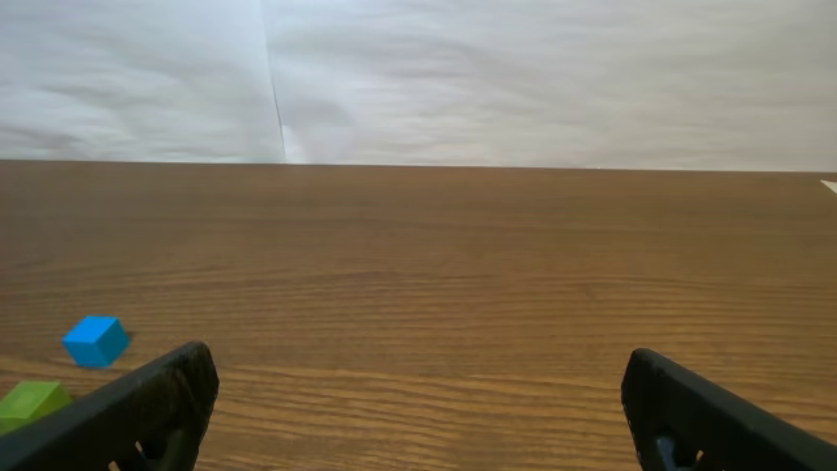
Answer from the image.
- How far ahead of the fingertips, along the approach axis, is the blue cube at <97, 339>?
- 16.2 cm.
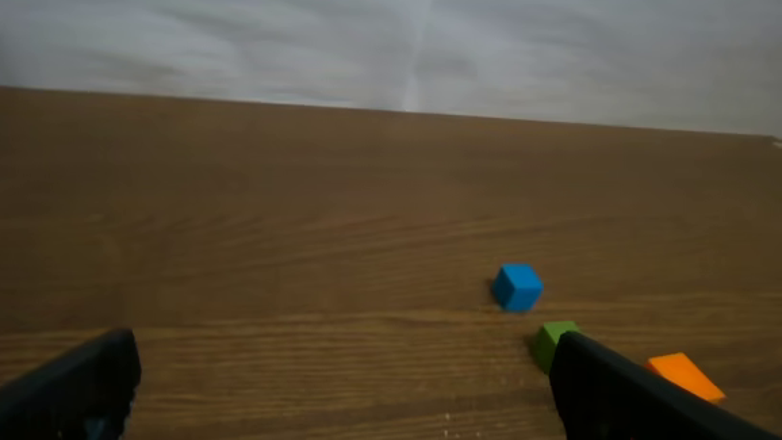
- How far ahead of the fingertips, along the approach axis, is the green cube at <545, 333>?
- 17.4 cm.
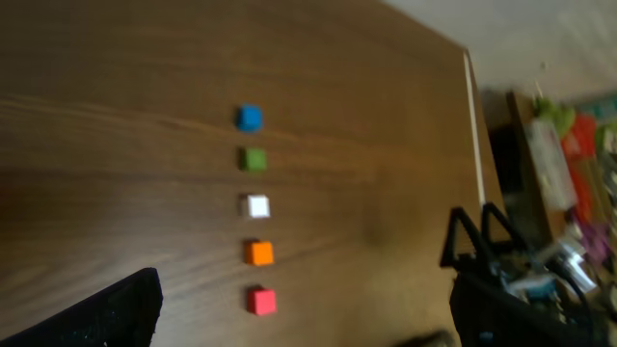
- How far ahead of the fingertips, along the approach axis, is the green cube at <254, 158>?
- 30.7 cm.
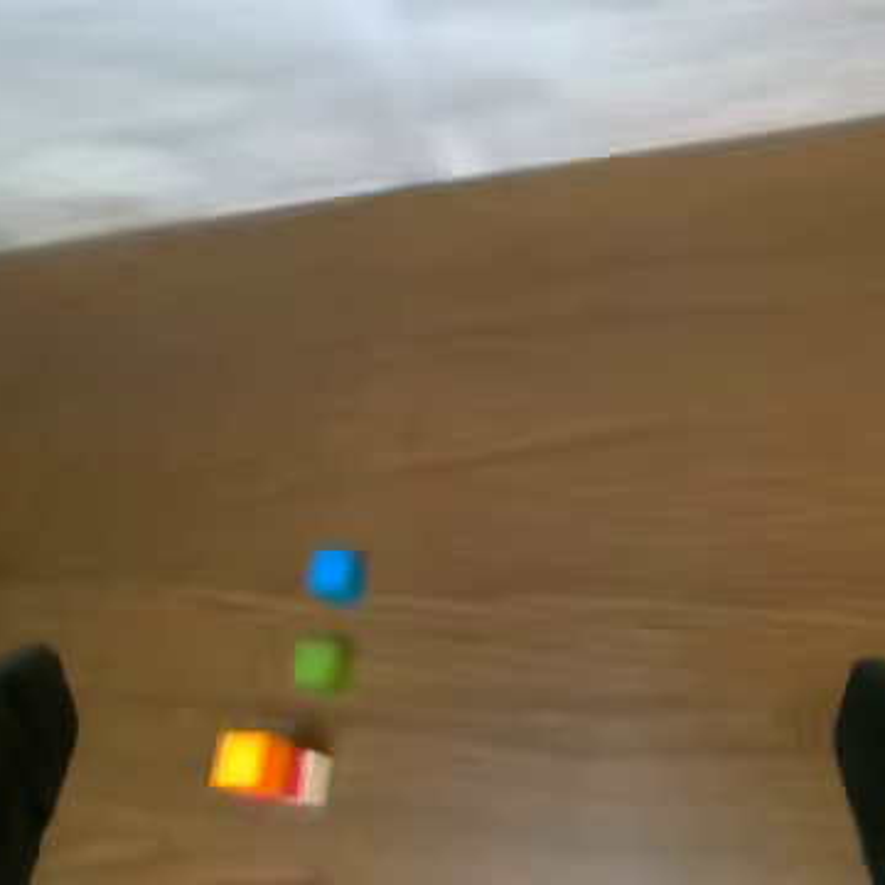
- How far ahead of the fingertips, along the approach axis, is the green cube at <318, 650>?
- 29.3 cm.
